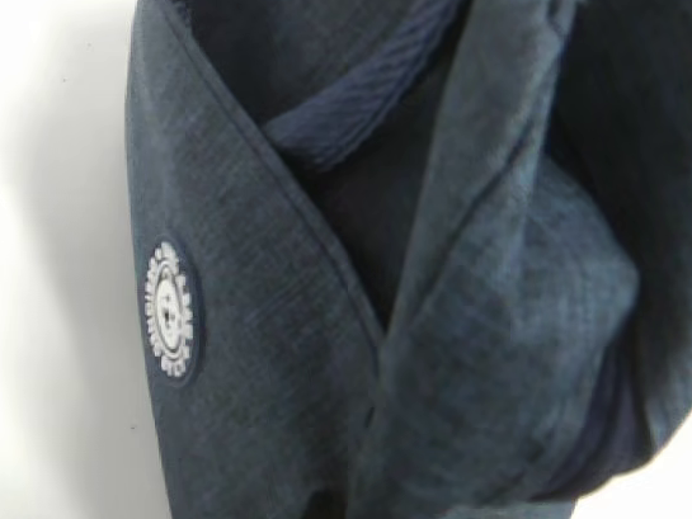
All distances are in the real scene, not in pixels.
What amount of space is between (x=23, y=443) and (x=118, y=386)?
0.03 metres

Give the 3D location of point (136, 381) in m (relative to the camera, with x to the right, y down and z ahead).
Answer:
(-0.077, 0.045, 0.234)

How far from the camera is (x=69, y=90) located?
29.3 cm

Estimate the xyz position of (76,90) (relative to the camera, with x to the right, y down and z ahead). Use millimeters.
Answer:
(-127, -80, 294)

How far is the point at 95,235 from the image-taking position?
25.9 cm

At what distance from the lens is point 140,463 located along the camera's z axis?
21.8 cm

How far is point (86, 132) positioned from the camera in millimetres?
283

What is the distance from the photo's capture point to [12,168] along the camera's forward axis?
0.856 feet

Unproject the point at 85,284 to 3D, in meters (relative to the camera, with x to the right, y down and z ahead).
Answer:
(-0.102, 0.010, 0.247)

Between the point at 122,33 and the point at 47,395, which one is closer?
the point at 47,395

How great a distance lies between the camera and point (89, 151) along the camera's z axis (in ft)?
0.91

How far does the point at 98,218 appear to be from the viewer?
26.3 centimetres

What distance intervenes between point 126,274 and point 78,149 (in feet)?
0.22

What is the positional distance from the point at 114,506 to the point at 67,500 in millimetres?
15

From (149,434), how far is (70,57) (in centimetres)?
19.1

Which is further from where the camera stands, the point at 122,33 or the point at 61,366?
the point at 122,33

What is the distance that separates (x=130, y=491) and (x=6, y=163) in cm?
14.5

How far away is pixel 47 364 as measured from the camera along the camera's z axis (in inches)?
8.91

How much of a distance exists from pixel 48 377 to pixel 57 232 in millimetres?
61

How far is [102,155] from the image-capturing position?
279 millimetres

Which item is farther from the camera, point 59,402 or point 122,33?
point 122,33
